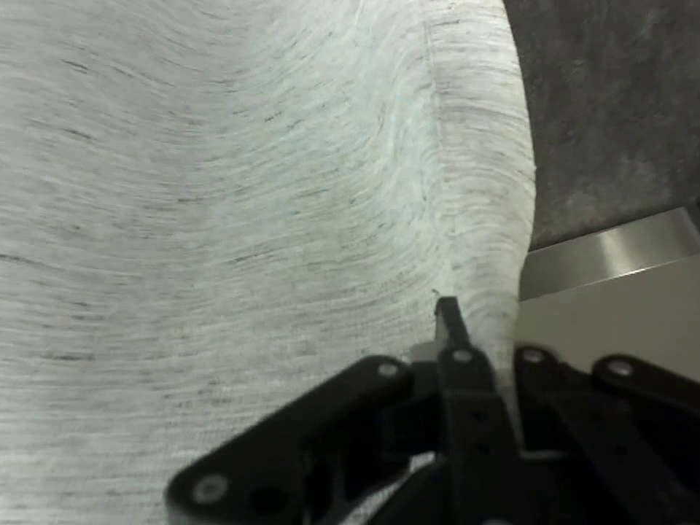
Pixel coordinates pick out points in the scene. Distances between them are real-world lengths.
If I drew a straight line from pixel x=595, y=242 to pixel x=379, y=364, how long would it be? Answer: Approximately 2.11 metres.
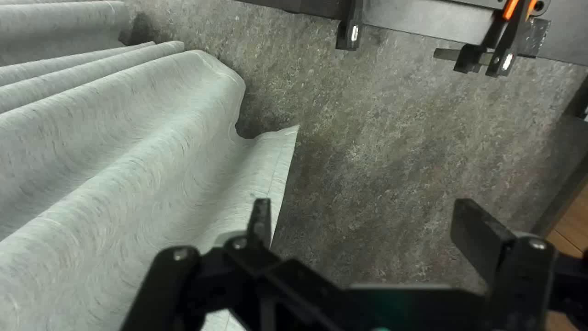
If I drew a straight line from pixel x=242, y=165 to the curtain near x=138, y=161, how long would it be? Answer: Approximately 0.50 metres.
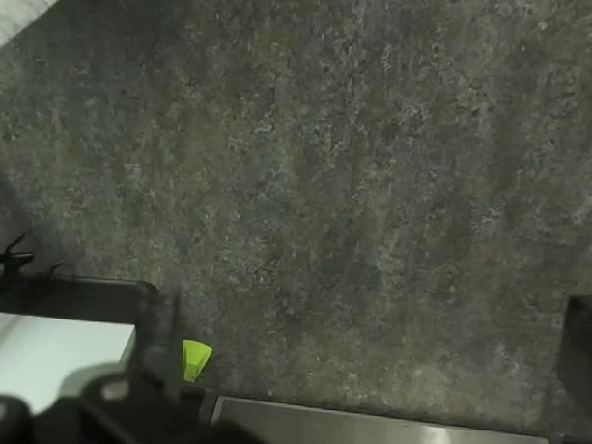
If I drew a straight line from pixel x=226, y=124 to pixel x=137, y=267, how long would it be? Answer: Approximately 0.56 metres.
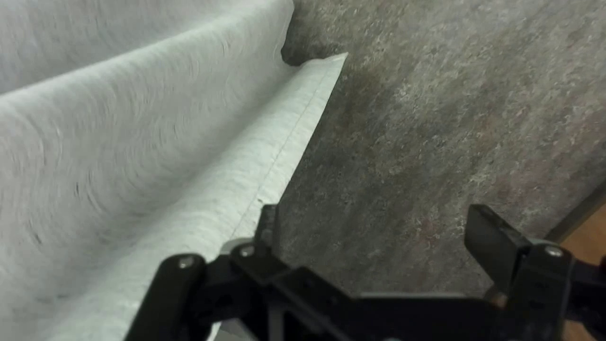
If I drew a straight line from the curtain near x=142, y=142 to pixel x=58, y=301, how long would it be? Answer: Approximately 0.26 metres.
